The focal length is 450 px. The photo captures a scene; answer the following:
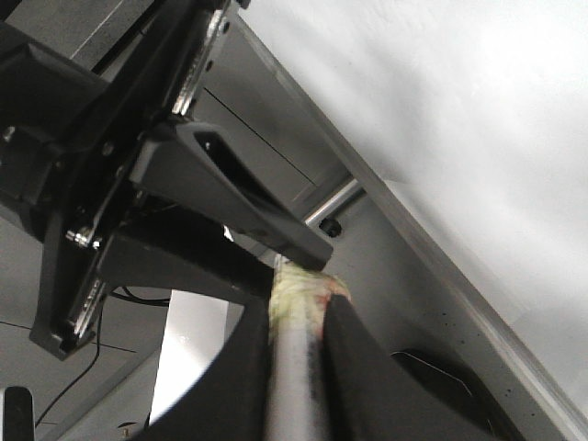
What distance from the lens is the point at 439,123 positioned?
0.773 ft

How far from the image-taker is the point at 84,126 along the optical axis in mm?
143

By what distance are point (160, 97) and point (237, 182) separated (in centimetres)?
3.8

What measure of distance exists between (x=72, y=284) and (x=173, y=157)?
0.07m

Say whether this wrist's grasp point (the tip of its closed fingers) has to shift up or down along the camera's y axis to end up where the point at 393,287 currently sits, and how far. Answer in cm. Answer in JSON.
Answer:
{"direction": "down", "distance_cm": 15.5}

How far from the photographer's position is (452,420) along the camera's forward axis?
64mm

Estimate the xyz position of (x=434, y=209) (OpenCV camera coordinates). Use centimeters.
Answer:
(8.2, -0.1, 27.1)

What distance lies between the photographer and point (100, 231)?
155 mm

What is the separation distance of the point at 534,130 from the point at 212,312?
1.550 feet

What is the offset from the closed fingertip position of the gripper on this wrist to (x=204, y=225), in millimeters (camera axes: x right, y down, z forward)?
(-35, -26, 49)

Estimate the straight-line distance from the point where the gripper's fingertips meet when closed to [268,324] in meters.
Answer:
0.02

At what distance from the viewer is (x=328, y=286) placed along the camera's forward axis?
0.12m

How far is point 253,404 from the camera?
0.07 metres

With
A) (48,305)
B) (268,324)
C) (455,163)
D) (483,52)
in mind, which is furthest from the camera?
(455,163)

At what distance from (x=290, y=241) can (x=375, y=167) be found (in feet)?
0.65

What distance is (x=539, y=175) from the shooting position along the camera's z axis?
0.604ft

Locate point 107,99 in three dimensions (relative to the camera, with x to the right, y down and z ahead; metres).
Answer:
(-0.060, -0.035, 0.143)

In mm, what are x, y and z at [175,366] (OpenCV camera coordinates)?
(-155, 198, 577)

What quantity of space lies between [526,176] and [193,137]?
13.8cm

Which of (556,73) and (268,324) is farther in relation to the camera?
(556,73)

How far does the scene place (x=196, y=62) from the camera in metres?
0.16

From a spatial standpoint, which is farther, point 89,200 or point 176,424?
point 89,200

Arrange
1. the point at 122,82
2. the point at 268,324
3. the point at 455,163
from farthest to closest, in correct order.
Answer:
the point at 455,163, the point at 122,82, the point at 268,324

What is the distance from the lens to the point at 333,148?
0.38 metres

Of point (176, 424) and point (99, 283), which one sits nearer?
point (176, 424)

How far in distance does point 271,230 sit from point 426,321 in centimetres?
94.1

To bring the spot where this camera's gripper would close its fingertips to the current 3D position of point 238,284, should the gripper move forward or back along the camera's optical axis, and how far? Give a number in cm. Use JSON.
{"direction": "forward", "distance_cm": 4.0}
